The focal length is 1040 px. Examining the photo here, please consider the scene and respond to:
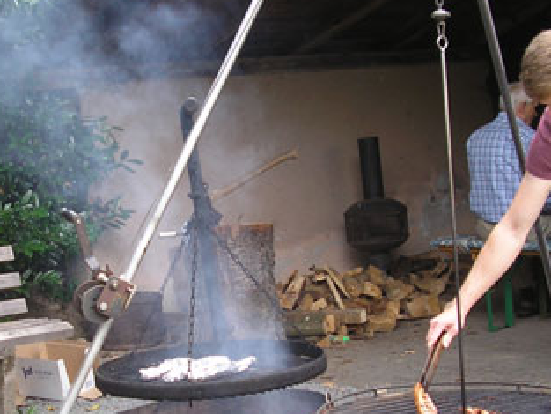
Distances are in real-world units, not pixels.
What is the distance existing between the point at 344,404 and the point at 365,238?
7.32 metres

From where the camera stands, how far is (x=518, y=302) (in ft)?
31.7

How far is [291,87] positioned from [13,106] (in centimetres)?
401

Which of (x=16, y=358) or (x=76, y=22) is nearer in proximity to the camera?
(x=16, y=358)

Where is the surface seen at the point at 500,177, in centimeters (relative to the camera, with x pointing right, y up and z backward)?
(166, 21, -802)

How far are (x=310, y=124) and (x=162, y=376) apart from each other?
707cm

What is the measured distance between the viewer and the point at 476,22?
12.0 m

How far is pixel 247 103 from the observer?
35.0 ft

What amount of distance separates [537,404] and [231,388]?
3.64ft

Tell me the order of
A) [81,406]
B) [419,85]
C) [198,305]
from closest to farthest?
[81,406] → [198,305] → [419,85]

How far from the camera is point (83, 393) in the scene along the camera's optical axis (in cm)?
682

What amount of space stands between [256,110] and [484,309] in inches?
118

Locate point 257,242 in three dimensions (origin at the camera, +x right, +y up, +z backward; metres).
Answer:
(-0.15, -0.29, -8.41)

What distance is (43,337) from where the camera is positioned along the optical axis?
20.0 ft

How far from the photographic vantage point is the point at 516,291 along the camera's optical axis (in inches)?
382

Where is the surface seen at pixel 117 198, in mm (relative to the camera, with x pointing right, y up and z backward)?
(-1346, 76, -8754)

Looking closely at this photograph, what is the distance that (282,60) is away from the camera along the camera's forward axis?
10.9 m

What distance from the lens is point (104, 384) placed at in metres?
4.20

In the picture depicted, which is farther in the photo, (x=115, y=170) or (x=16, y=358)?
(x=115, y=170)

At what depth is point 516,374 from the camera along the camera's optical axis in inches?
276

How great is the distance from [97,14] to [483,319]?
4.39 meters

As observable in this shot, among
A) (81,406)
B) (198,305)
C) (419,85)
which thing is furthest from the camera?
(419,85)
